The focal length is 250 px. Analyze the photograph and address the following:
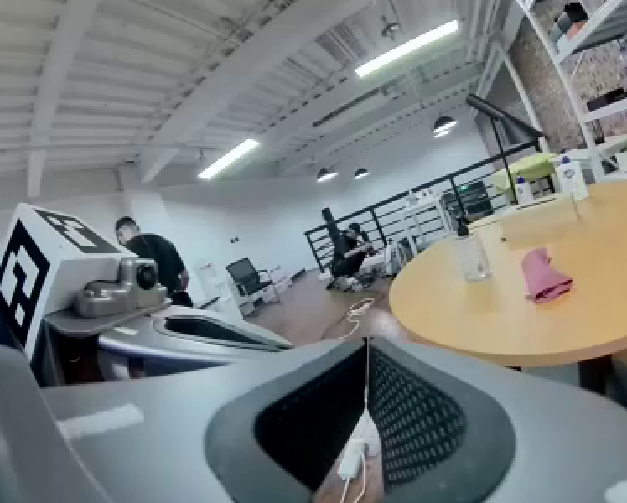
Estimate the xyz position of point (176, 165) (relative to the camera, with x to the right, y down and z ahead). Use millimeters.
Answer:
(-2395, -1399, 4104)

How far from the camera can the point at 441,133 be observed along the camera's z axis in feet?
12.970

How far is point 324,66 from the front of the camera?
2.720 meters

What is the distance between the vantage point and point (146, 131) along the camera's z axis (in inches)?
112.90

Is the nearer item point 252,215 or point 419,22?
point 419,22

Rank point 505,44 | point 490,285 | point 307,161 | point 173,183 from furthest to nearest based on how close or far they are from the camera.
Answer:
point 307,161 > point 173,183 > point 505,44 > point 490,285

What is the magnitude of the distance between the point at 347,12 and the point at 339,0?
0.120 metres

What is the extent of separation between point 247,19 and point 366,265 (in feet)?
10.602

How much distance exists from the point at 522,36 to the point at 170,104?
418.7cm

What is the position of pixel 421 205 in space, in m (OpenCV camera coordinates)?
(1.322, -0.558, 2.878)

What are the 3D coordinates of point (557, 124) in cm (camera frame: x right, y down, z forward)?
(274.7, -141.2, 181.3)

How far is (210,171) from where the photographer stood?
3.780m

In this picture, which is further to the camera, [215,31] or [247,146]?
[247,146]

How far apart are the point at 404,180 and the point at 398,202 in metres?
0.659

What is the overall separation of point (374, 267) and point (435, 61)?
3.280 metres

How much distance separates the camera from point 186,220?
4230 mm

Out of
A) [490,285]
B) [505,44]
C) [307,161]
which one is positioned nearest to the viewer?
[490,285]

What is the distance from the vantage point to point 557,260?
14.41 inches

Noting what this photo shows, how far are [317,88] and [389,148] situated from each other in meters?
1.871

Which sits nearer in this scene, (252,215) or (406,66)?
(406,66)

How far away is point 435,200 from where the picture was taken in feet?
9.008

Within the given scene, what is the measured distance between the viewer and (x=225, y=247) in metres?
4.636

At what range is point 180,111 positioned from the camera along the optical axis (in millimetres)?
2599
